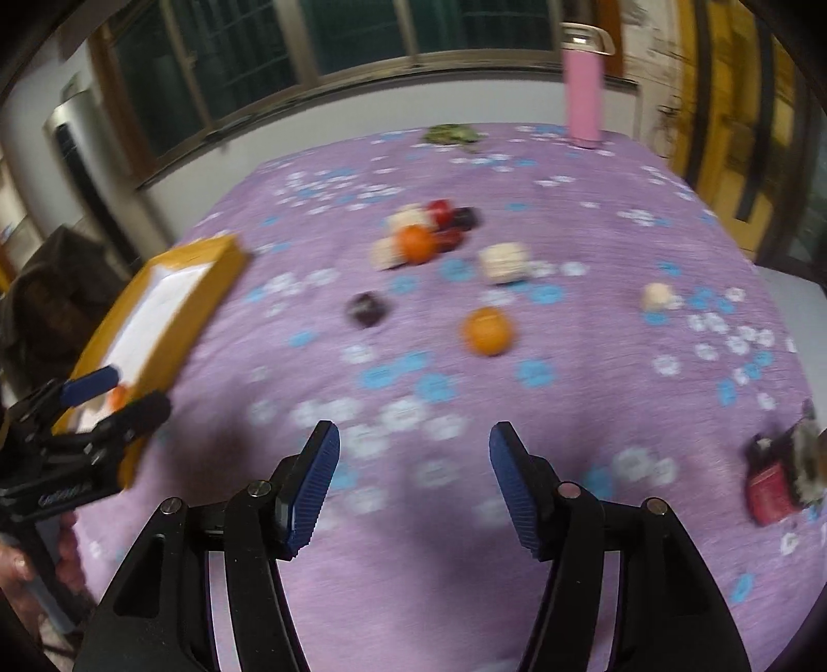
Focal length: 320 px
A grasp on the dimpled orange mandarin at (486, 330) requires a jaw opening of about 3.1 cm.
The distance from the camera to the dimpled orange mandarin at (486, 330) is 19.0 cm.
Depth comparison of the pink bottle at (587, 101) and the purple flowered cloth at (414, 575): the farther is the pink bottle.
